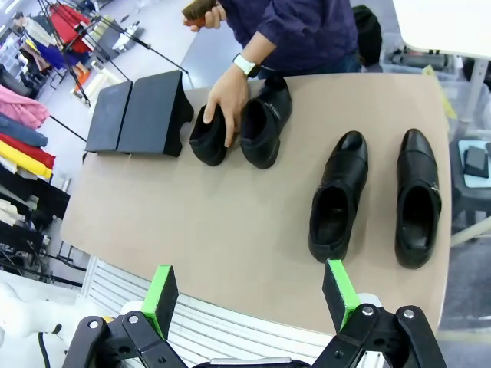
1. Is the width of the black loafer at (266,113) above 21 centimeters?
A) No B) Yes
A
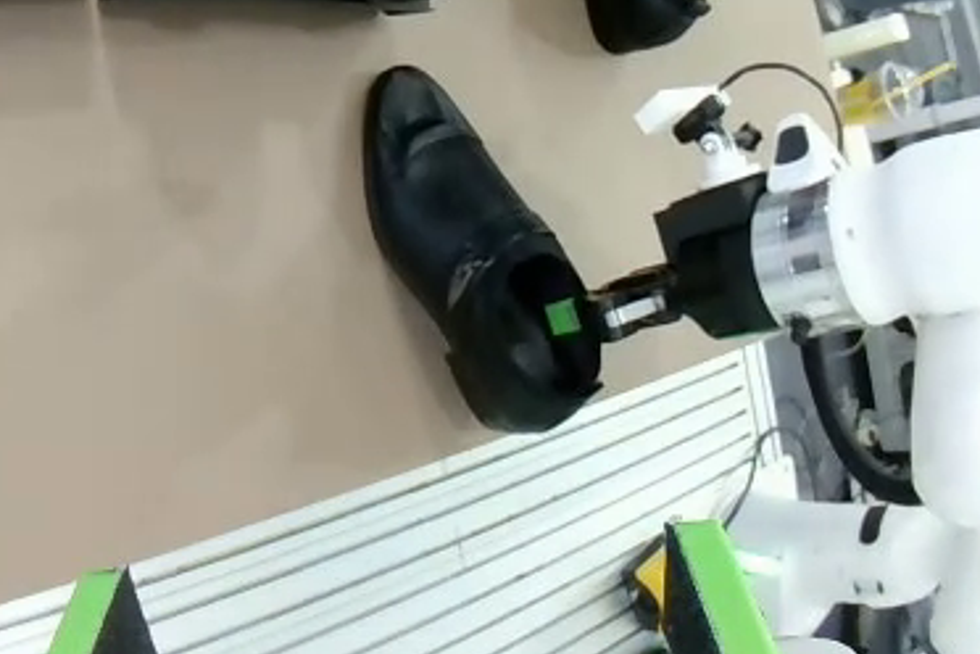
2. Is the width of the shoe at (496,280) above 20 centimeters?
A) No B) Yes
A
